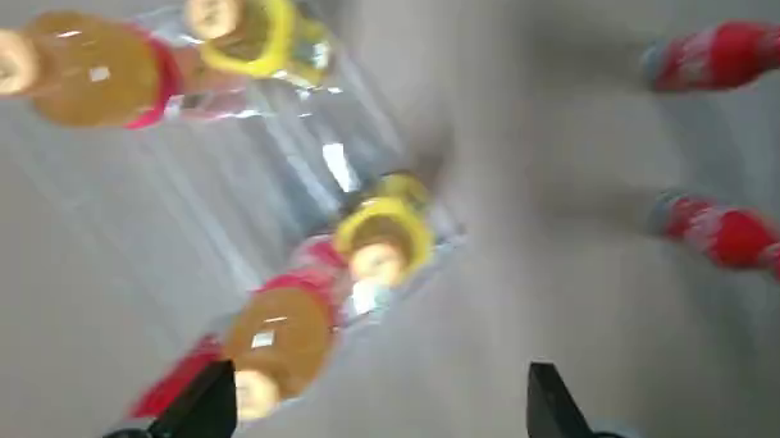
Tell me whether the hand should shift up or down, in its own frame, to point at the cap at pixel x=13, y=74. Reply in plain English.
In the end effector's frame, pointing straight at the cap at pixel x=13, y=74 requires the gripper to move up.

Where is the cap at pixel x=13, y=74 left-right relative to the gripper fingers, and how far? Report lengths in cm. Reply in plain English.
The left-right offset of the cap at pixel x=13, y=74 with respect to the end effector is 17.5 centimeters to the left.

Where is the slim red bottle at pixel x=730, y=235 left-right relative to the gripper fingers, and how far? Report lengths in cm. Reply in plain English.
The left-right offset of the slim red bottle at pixel x=730, y=235 with respect to the end effector is 26.3 centimeters to the right.

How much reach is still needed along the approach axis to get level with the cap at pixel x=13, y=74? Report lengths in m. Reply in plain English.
Depth-wise, along the approach, the cap at pixel x=13, y=74 lies in front of the fingers by 0.079 meters.

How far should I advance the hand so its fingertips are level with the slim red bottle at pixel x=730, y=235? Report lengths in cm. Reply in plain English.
Projected onto the approach axis, the distance from the fingertips to the slim red bottle at pixel x=730, y=235 comes to 25.1 centimeters.

